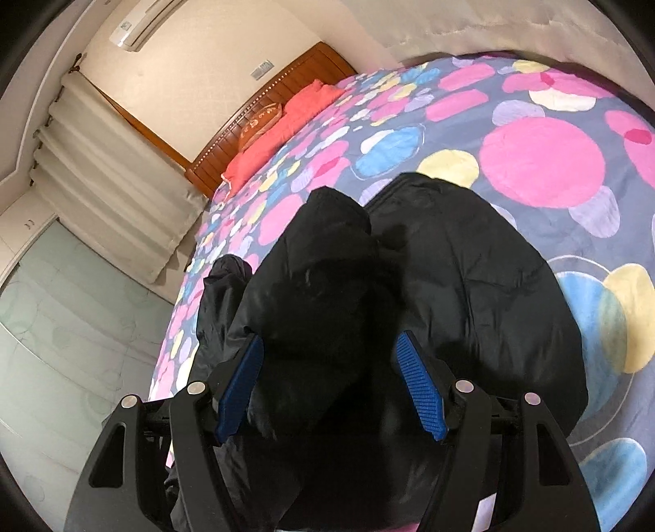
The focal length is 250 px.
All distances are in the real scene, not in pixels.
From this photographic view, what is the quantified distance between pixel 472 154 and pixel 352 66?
1.636 metres

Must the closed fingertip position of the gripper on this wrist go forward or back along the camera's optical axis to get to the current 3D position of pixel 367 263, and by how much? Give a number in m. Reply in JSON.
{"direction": "forward", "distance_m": 0.030}

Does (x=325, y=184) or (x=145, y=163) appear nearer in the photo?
(x=325, y=184)

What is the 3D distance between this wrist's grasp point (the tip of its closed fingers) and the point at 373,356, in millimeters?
34

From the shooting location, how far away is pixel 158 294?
2.267m

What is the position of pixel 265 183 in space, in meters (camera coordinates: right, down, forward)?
(-0.259, -0.360, 0.920)

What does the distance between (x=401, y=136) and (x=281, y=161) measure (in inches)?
26.63

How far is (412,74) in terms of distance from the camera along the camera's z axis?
583 millimetres

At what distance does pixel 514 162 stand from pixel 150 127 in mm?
2201

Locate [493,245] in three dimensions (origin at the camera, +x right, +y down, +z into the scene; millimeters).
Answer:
(106, -19, 138)

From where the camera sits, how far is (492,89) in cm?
28.7

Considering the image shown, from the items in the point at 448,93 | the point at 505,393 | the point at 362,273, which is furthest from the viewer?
the point at 448,93

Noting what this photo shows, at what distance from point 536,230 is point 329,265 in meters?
0.185

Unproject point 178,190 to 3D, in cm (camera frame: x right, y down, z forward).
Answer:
(-120.6, -66.4, 163.7)

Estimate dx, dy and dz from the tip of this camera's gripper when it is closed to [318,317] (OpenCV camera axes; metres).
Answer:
(-0.008, -0.012, 0.009)

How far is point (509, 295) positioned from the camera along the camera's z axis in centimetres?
11.9

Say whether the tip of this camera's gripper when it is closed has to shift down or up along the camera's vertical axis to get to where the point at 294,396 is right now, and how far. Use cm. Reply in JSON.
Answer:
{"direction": "down", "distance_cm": 2.9}

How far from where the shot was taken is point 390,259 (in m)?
0.175

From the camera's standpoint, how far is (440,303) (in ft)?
0.468

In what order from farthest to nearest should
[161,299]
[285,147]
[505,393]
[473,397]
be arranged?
[161,299] → [285,147] → [505,393] → [473,397]

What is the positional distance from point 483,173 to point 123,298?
2.749 meters

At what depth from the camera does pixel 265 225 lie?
0.617 m

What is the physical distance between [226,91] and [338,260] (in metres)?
1.903

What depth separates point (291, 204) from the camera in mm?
568

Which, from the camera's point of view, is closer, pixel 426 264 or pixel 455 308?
pixel 455 308

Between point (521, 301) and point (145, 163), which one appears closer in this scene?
point (521, 301)

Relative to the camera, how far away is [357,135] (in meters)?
0.545
